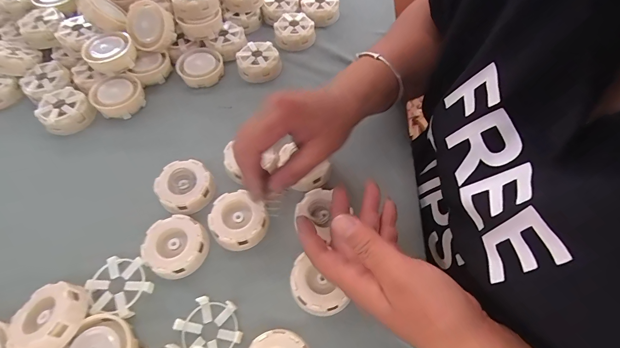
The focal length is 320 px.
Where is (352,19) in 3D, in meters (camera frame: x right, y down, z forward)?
(0.069, -0.253, 0.527)

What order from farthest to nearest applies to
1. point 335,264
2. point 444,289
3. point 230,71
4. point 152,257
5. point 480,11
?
point 230,71 → point 152,257 → point 480,11 → point 335,264 → point 444,289

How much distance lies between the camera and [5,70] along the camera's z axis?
1.385 feet

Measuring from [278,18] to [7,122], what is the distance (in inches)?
15.71

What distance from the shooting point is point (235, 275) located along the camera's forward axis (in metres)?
0.329

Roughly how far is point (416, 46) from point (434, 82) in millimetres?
46

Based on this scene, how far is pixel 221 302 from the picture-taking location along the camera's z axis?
317mm

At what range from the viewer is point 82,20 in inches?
17.17

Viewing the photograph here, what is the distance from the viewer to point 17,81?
433 mm

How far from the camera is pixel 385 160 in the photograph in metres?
0.403

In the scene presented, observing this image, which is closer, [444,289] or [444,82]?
[444,289]

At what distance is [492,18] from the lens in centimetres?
27.6

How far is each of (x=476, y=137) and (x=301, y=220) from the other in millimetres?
164

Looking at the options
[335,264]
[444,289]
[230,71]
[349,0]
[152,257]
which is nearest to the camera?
[444,289]

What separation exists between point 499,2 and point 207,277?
36.5 cm

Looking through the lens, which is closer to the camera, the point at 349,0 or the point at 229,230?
the point at 229,230

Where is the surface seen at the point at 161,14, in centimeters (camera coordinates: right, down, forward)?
(-19.8, -21.4, 43.3)

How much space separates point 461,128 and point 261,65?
0.287 m

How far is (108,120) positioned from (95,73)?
2.61 inches

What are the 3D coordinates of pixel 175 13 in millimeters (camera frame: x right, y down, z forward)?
(-189, -227, 456)

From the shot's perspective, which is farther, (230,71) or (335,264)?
(230,71)

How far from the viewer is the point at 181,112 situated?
1.449ft

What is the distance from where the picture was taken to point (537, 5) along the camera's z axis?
215 mm
